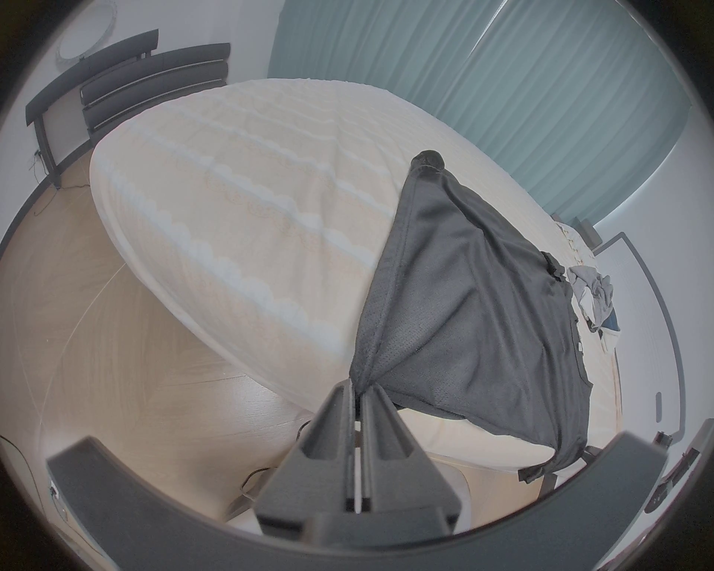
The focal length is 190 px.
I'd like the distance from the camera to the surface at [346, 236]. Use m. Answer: ~0.165 m
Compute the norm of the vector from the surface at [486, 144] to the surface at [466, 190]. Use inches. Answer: ~54.9 in
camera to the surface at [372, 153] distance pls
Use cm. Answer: ~26.1 cm
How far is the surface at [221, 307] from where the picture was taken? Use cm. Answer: ~11.7 cm
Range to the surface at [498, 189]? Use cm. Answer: ~49.4 cm
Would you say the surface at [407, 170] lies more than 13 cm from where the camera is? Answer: Yes
